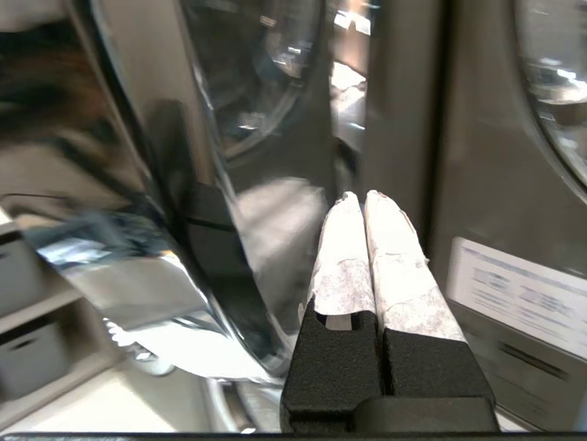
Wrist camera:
Q: What's the depth to pixel (376, 87)? Tell me briefly.
A: Estimated at 50.5 cm.
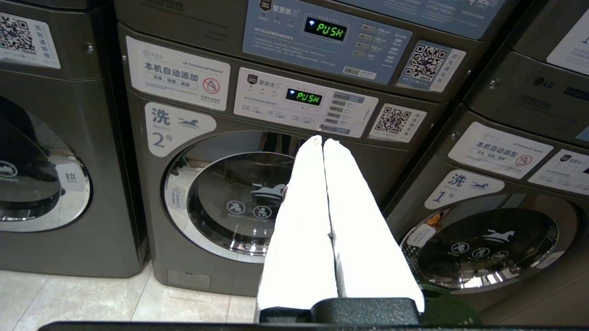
Q: What's the depth to pixel (422, 25)? Tell me briefly.
A: Estimated at 51.0 cm.
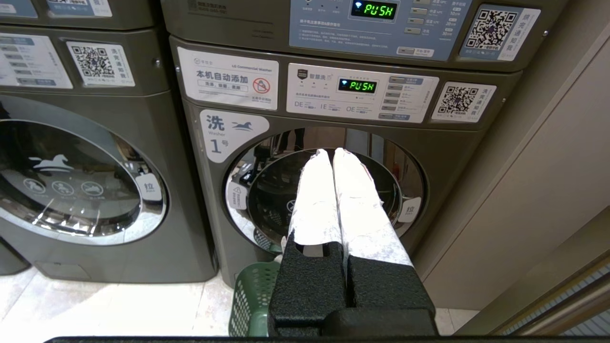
Q: What's the depth to pixel (460, 248)? Tell me briefly.
A: Estimated at 95.4 cm.
